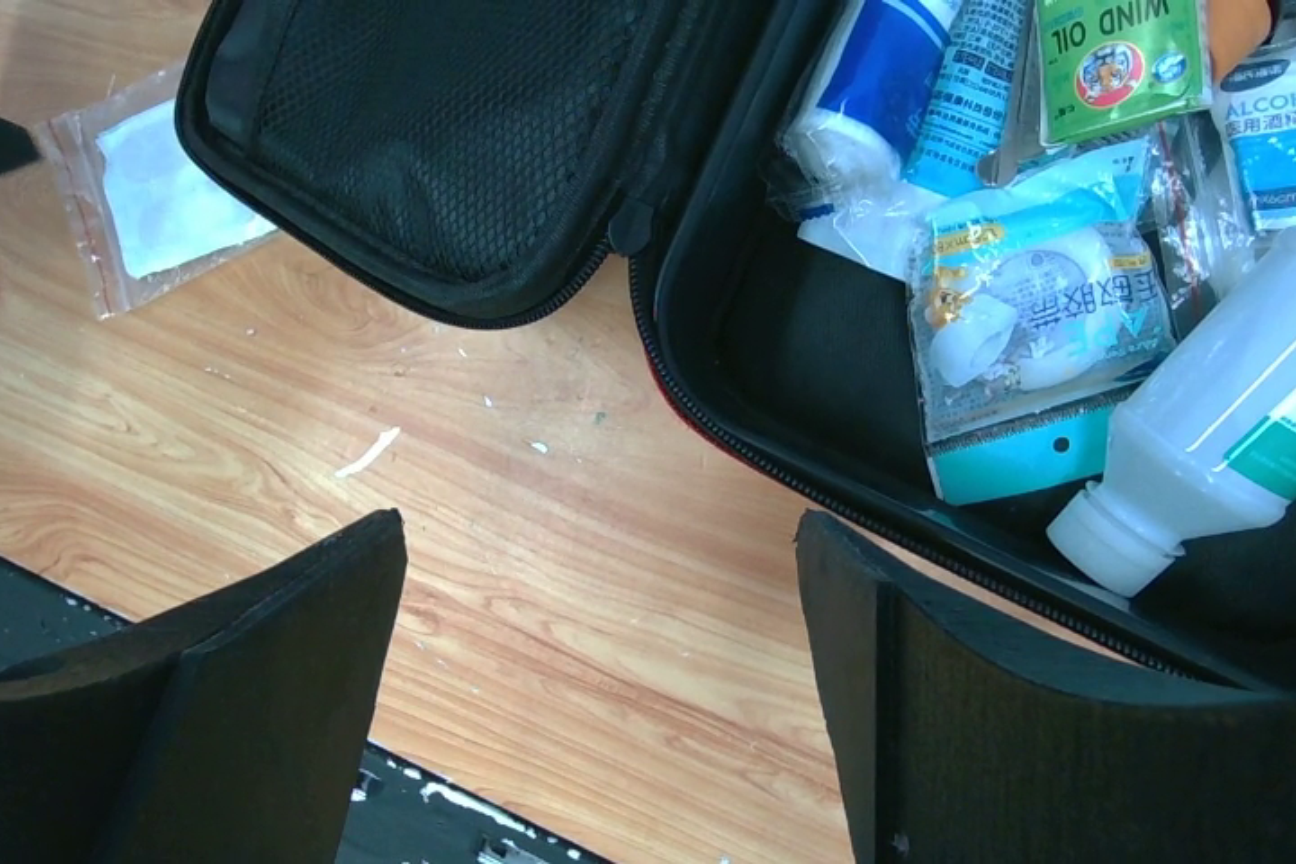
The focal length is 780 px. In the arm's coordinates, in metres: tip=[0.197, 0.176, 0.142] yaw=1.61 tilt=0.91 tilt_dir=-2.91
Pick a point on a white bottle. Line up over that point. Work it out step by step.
White bottle: pixel (1275, 387)
Where the gripper would land: (702, 488)
Error right in the picture ≈ 0.146 m
Error up in the picture ≈ 0.029 m
Picture right, in the arm's axes = (cos(yaw), sin(yaw)) = (cos(1.61), sin(1.61)) = (-0.039, 0.999)
Picture up, in the arm's axes = (-sin(yaw), cos(yaw)) = (-0.999, -0.039)
Move = error right × picture right + error up × picture up = 0.146 × (-0.039, 0.999) + 0.029 × (-0.999, -0.039) = (-0.035, 0.145) m
Target = tip + move = (0.197, 0.176) + (-0.035, 0.145) = (0.162, 0.321) m
Distance to move = √((-0.035)² + 0.145²) = 0.149 m
Lined up already (within 0.02 m)? 0.149 ≥ 0.02, so no
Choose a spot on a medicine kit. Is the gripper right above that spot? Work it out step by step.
Medicine kit: pixel (481, 144)
Where the gripper would land: (702, 488)
Error right in the picture ≈ -0.044 m
Error up in the picture ≈ 0.095 m
Picture right, in the arm's axes = (cos(yaw), sin(yaw)) = (cos(1.61), sin(1.61)) = (-0.039, 0.999)
Picture up, in the arm's axes = (-sin(yaw), cos(yaw)) = (-0.999, -0.039)
Move = error right × picture right + error up × picture up = -0.044 × (-0.039, 0.999) + 0.095 × (-0.999, -0.039) = (-0.093, -0.048) m
Target = tip + move = (0.197, 0.176) + (-0.093, -0.048) = (0.104, 0.128) m
Distance to move = √((-0.093)² + (-0.048)²) = 0.105 m
Lined up (within 0.02 m)? 0.105 ≥ 0.02, so no
